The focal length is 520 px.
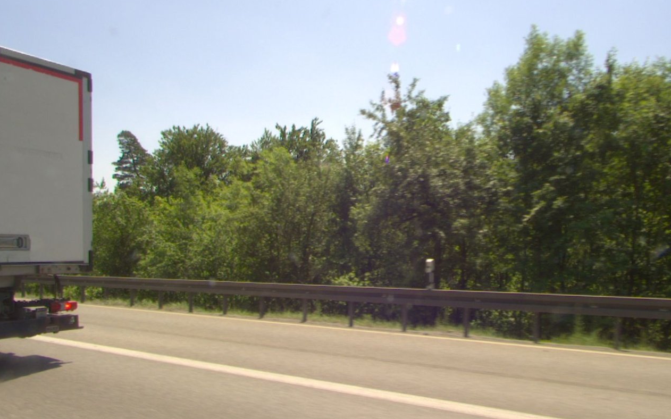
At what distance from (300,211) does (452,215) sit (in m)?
8.93

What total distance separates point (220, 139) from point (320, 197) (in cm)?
4292

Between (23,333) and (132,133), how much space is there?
72.4 m

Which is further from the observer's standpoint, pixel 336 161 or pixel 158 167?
pixel 158 167

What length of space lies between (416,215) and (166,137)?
1834 inches

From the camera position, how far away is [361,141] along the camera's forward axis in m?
22.9

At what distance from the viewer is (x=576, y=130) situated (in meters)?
16.2

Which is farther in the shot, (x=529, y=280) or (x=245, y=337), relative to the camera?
(x=529, y=280)

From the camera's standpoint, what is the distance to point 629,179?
756 inches

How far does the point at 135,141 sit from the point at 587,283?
231ft

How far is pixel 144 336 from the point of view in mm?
9438

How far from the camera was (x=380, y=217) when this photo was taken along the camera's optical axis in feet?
56.6

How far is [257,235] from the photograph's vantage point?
25484 millimetres

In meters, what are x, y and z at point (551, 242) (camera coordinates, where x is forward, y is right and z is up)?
(14.44, 6.15, -0.88)

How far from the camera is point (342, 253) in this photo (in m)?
22.1

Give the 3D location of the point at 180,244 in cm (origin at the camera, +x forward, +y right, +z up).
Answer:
(2911, -839, -186)

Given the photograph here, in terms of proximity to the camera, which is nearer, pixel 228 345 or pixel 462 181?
pixel 228 345

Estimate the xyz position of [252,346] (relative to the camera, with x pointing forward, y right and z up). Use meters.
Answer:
(8.40, -1.32, -2.12)

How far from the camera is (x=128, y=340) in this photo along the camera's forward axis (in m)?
8.99

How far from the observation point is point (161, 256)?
2700cm

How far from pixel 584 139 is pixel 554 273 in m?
4.21

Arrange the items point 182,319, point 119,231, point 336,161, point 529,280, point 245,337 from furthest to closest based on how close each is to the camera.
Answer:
point 119,231
point 336,161
point 529,280
point 182,319
point 245,337

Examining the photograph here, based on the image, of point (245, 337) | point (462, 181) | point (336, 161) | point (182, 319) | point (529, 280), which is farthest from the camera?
point (336, 161)
